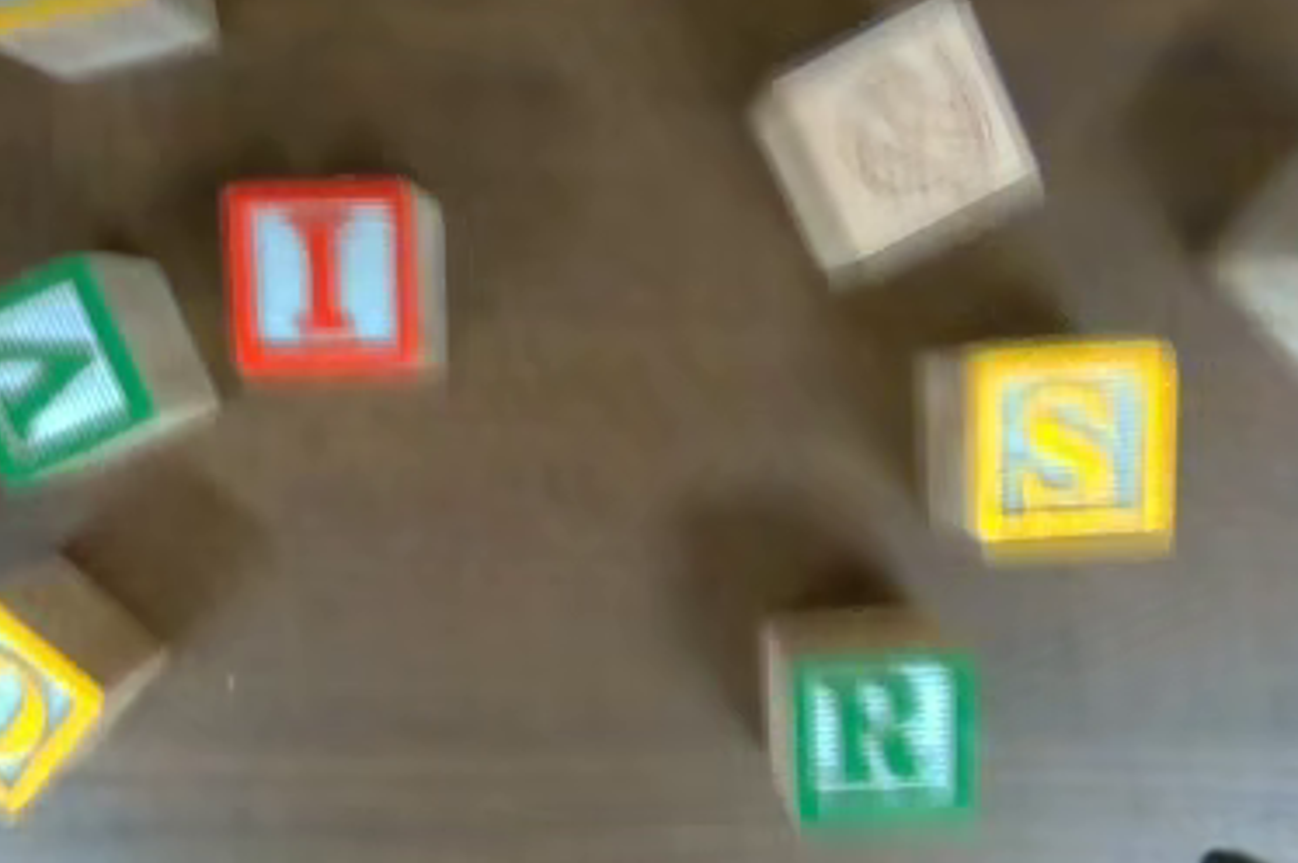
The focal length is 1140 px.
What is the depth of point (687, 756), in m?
0.224
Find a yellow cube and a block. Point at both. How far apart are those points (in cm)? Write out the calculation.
Yellow cube: at (1049, 408), depth ≈ 17.9 cm
Block: at (74, 356), depth ≈ 18.5 cm
Gap in the image plane ≈ 15.8 cm
Depth gap = 18.5 − 17.9 = 0.6 cm
Total distance = √(gap in the image plane² + depth gap²) = √(15.8² + 0.6²) = 15.8 cm
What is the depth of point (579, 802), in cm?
22.7
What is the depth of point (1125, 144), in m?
0.200
